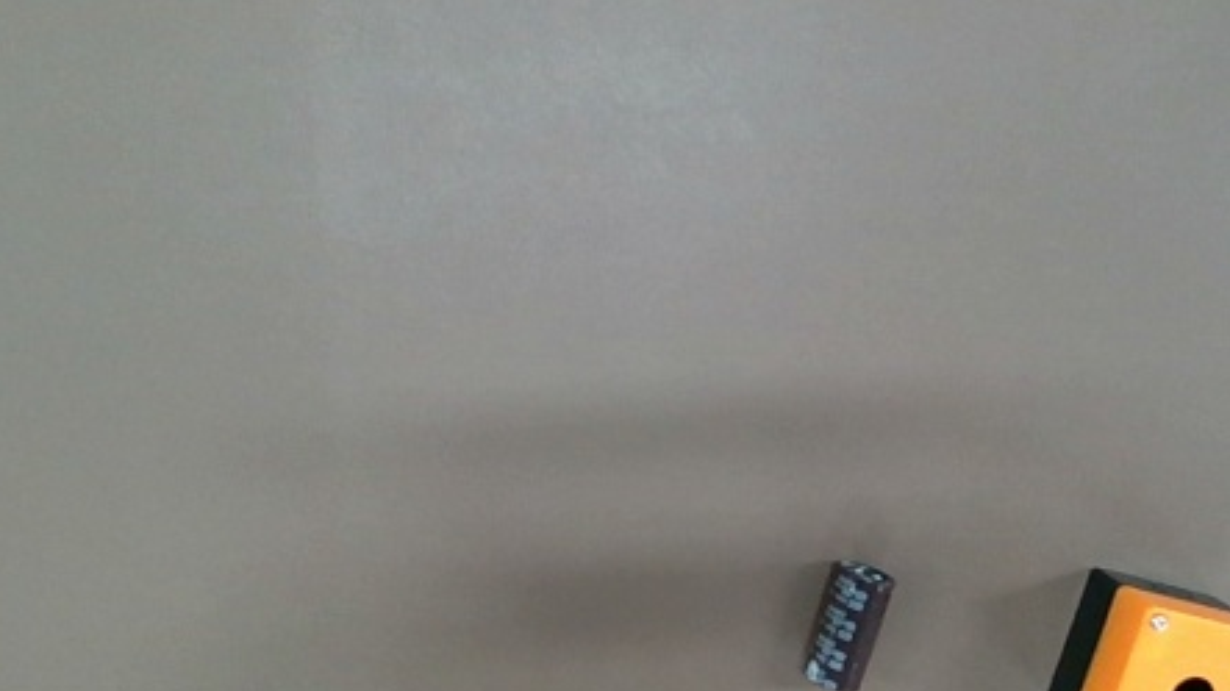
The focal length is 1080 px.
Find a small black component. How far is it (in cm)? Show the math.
Position in the image: (848, 623)
Endpoints: (824, 690), (866, 563)
Apparent size = sqrt((866 - 824)**2 + (690 - 563)**2) = 134 px
Physical size ~ 6.7 cm
Depth = focal length * physical size / apparent size = 1080 * 6.7 / 134 = 54.0 cm
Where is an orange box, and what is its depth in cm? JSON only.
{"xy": [1167, 681], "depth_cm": 49.9}
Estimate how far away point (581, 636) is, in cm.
56.1
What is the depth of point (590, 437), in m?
0.54
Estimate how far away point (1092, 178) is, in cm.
51.4
